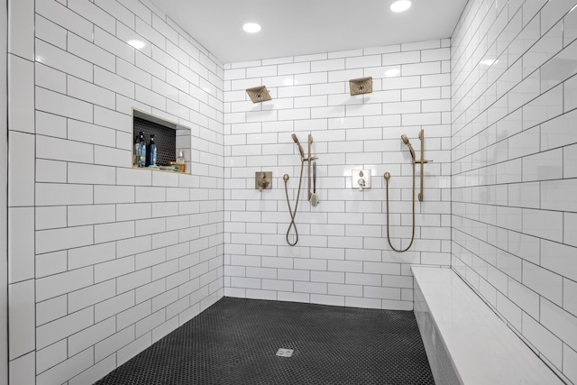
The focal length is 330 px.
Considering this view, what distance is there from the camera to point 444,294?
2213mm

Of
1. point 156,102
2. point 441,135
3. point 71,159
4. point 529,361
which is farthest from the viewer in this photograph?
point 441,135

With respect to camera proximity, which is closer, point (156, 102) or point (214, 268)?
point (156, 102)

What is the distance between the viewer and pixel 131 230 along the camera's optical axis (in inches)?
86.2

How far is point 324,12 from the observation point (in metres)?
2.54

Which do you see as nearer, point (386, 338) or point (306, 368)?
point (306, 368)

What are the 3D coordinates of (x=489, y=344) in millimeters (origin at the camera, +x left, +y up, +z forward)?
(-899, -680, 1482)

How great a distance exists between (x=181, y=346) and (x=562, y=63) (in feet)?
8.52

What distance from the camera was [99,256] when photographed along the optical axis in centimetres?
194

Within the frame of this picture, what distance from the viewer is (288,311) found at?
3037 millimetres

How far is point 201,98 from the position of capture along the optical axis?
3057 millimetres

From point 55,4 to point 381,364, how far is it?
273 cm

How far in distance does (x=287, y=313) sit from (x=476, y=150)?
6.63 feet

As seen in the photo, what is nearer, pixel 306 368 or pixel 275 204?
pixel 306 368

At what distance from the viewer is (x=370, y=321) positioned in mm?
2805

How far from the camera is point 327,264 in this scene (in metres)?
3.20

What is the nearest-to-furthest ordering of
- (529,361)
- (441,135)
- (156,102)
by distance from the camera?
1. (529,361)
2. (156,102)
3. (441,135)

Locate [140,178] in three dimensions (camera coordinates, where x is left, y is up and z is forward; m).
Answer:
(1.02, 0.10, 2.27)

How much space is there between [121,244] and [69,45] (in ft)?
3.83

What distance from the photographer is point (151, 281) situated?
2389 millimetres

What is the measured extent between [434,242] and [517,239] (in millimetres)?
1488

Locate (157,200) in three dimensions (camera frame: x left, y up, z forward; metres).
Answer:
(0.97, -0.06, 2.45)

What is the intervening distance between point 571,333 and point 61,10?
2.61 metres
